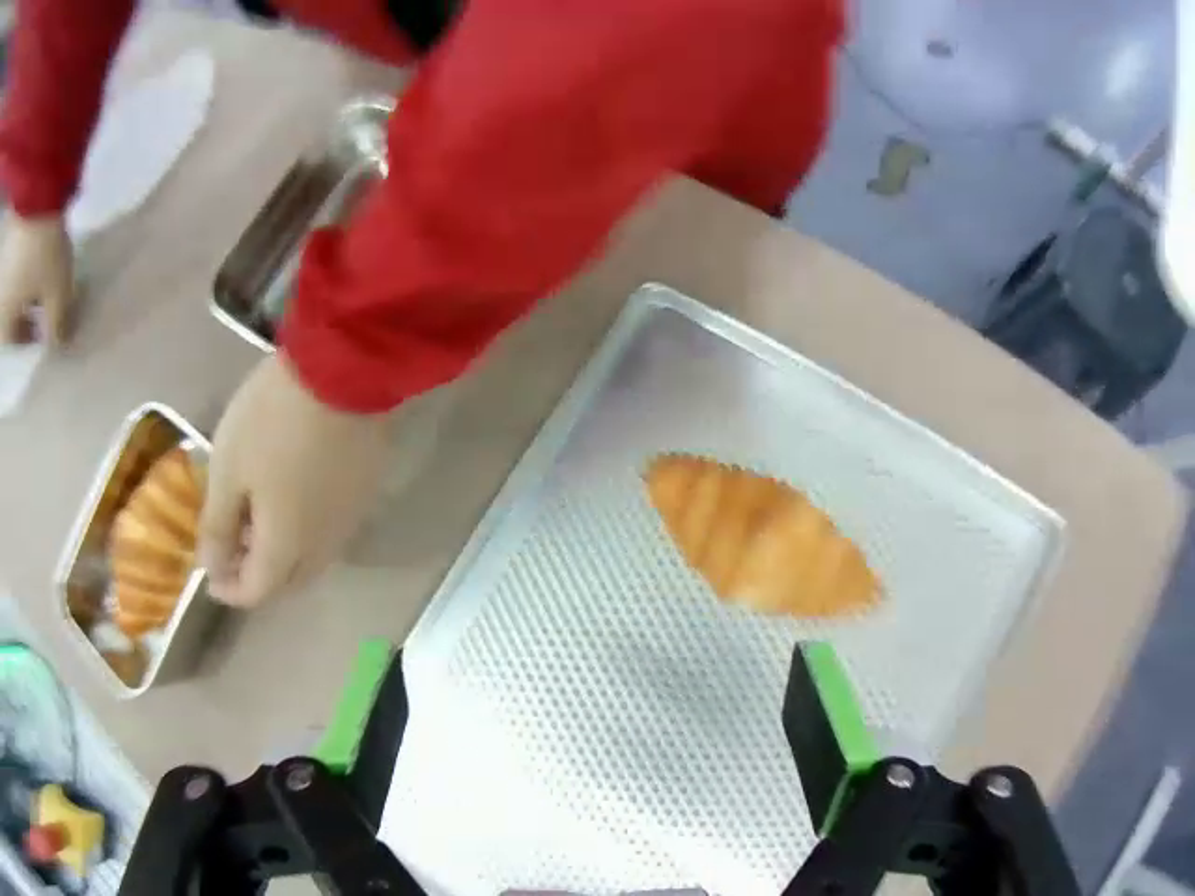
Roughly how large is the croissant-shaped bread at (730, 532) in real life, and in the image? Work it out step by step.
Physical size ≈ 13.6 cm
Opposite edges: (648, 503), (881, 586)
Apparent size = √((881 - 648)² + (586 - 503)²) = 247 px
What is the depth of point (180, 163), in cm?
51.1
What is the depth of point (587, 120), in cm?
20.3
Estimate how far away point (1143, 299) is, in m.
0.813
